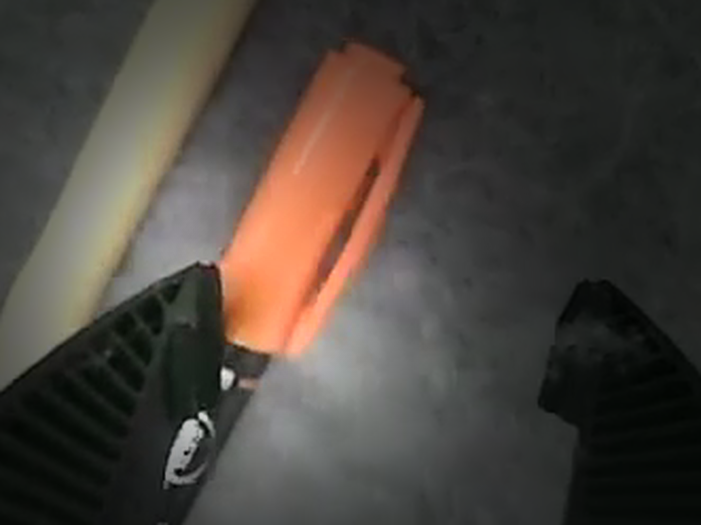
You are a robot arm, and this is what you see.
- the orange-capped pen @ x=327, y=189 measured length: 0.043 m
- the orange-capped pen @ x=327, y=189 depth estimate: 0.124 m
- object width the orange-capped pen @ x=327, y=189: 0.017 m
